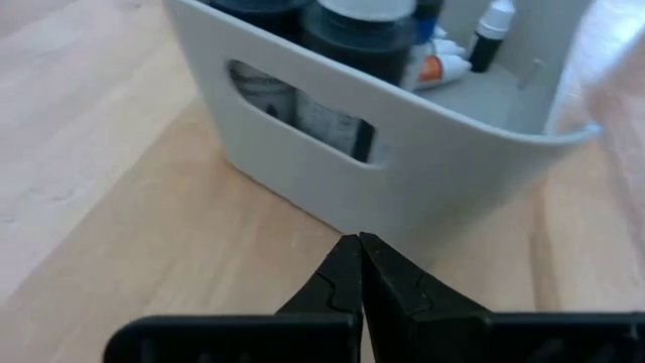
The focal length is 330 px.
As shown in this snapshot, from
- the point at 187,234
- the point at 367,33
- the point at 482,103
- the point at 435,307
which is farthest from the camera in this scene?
the point at 482,103

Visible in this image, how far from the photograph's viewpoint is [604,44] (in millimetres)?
276

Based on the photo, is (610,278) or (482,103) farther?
(482,103)

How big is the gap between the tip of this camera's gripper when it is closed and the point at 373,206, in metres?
0.01

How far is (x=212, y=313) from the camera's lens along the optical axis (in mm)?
116

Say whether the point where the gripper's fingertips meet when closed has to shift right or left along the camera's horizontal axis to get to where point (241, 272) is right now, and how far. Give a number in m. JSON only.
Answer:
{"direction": "left", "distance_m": 0.042}

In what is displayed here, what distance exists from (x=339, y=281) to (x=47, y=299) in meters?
0.11

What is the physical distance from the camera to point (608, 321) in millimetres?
36

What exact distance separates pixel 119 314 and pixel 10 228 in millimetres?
63

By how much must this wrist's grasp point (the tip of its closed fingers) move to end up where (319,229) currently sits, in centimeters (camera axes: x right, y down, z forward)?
(-1.2, 0.0, 3.1)

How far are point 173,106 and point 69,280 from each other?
4.02 inches

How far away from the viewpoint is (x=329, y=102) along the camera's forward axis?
83mm

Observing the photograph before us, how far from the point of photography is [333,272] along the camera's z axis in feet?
0.25

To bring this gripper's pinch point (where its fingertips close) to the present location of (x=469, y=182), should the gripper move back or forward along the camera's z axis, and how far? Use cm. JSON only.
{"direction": "back", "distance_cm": 3.0}

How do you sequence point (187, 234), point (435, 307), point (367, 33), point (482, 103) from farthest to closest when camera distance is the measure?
1. point (482, 103)
2. point (187, 234)
3. point (367, 33)
4. point (435, 307)

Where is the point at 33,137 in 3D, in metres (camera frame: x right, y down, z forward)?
(-0.145, -0.024, 0.160)

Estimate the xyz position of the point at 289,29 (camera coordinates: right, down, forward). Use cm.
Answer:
(-1.1, -4.7, 9.9)

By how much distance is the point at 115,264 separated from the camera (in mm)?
124

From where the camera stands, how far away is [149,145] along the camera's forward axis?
16.3 cm

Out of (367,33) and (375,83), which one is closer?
(375,83)

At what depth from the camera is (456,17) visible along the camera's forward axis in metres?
0.22

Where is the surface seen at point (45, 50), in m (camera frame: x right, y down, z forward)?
(-0.178, -0.085, 0.206)

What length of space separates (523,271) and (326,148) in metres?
0.10

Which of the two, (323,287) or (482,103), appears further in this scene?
(482,103)

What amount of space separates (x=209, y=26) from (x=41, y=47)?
0.645 ft

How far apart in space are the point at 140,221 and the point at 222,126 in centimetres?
5.3

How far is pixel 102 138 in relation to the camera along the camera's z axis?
16.3 centimetres
